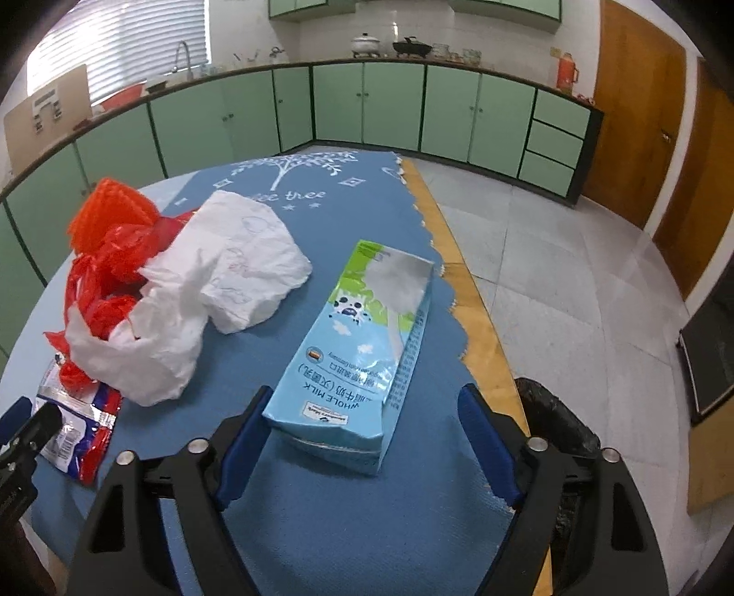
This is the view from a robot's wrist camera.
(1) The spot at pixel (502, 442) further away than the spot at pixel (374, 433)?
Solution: no
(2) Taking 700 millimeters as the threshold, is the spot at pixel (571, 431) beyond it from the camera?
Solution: no
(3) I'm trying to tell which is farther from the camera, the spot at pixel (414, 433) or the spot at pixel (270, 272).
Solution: spot at pixel (270, 272)
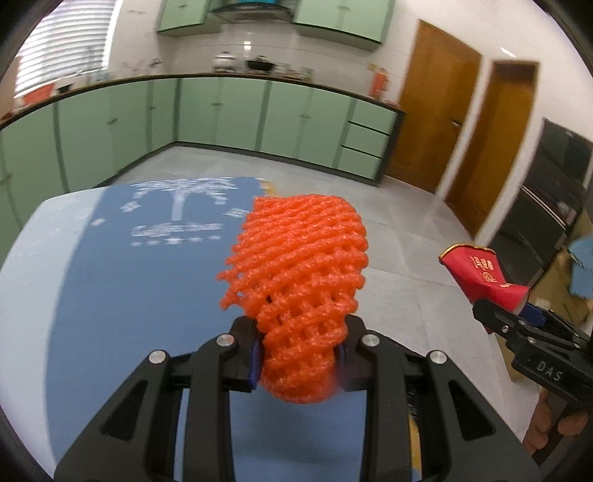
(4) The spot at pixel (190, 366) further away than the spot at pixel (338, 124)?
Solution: no
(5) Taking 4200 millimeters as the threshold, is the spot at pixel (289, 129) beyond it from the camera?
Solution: no
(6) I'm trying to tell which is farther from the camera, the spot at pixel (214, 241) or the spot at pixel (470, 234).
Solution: spot at pixel (470, 234)
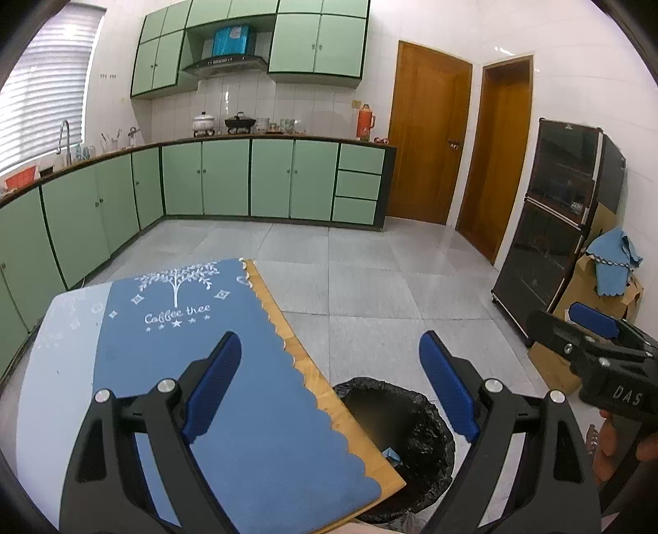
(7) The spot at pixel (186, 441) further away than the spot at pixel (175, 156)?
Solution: no
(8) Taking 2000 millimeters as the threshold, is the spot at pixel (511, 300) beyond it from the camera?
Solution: no
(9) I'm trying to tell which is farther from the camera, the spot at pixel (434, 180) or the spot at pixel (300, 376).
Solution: spot at pixel (434, 180)
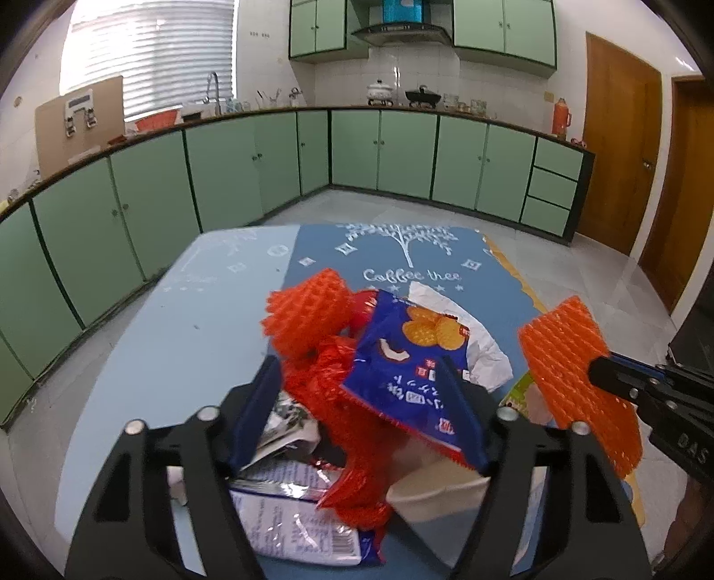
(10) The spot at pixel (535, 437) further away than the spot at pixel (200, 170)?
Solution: no
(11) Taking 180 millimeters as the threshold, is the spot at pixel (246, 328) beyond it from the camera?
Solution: yes
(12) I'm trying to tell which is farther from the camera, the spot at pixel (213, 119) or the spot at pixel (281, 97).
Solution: spot at pixel (281, 97)
